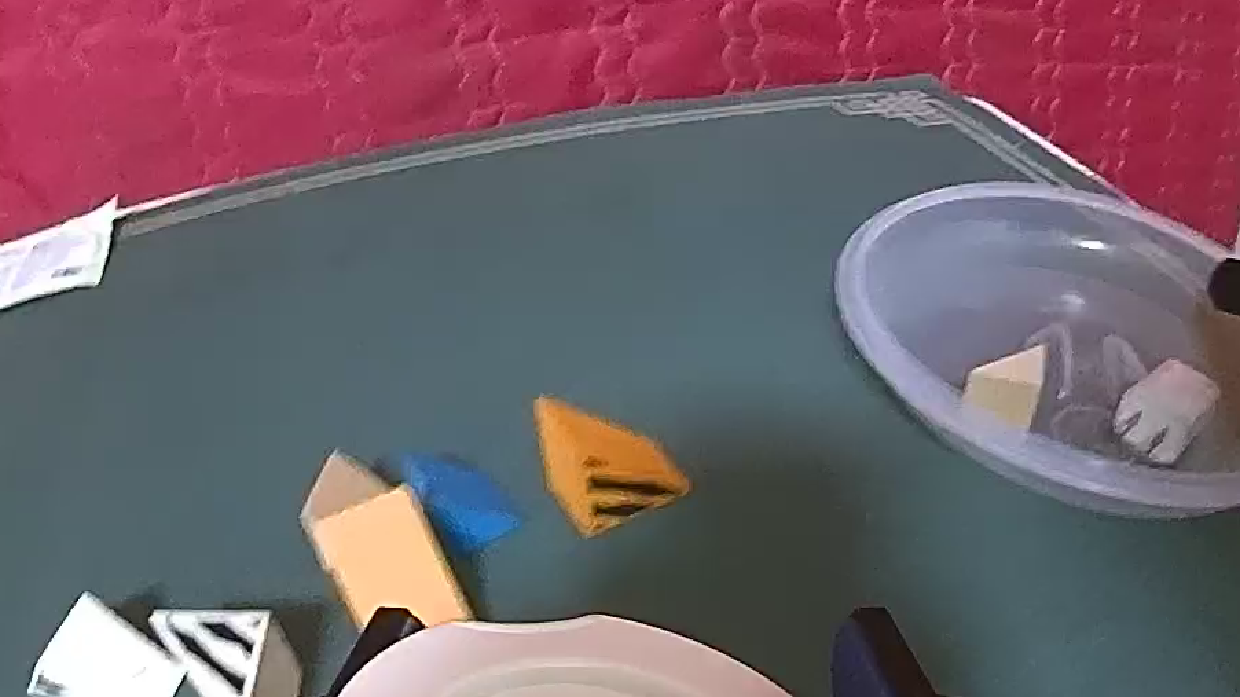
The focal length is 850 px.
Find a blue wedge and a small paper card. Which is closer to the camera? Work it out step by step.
Blue wedge: at (461, 495), depth ~ 26.7 cm
Small paper card: at (29, 267), depth ~ 44.9 cm
Compare the depths: 26.7 < 44.9
Closer: blue wedge
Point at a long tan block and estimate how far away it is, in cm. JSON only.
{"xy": [386, 557], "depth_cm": 23.0}
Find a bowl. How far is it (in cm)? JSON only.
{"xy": [868, 315], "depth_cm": 30.8}
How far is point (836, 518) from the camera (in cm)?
27.7
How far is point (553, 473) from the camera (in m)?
0.28
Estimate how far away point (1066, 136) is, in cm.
69.1
